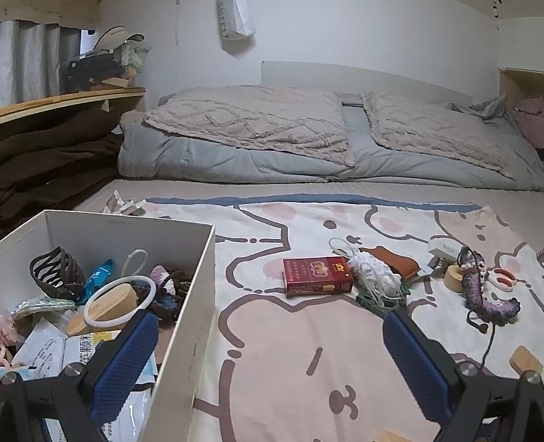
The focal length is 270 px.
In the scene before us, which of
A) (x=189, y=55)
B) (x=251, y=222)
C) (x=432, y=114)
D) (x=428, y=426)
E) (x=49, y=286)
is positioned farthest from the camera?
(x=189, y=55)

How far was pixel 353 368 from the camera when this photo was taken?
0.23 meters

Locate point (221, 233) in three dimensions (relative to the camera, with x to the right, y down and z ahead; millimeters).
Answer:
(-90, 23, 473)

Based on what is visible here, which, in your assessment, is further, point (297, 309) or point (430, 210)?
point (430, 210)

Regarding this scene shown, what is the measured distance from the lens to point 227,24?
88.3cm

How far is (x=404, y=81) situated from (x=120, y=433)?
4.779 feet

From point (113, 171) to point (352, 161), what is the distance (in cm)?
75.9

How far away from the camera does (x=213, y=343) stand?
0.26 metres

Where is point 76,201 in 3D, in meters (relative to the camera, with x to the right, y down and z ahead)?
(-0.514, -0.058, 0.576)

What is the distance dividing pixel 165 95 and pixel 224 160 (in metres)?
0.63

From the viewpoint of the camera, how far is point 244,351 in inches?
9.87

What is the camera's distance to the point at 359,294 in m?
0.33

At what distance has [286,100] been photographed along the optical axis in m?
0.92

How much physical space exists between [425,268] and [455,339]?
0.457 feet

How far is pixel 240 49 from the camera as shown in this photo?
1019 mm

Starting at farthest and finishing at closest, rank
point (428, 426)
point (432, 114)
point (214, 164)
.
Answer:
point (432, 114) > point (214, 164) > point (428, 426)

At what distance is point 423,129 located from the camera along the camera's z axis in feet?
2.74

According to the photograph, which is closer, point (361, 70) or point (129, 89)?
point (129, 89)

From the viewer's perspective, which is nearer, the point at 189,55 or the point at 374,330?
the point at 374,330

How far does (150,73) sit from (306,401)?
1351mm

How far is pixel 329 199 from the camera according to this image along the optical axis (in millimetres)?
570

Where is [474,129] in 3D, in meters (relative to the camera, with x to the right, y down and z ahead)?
(0.866, -0.404, 0.863)

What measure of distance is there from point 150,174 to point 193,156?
0.15 m
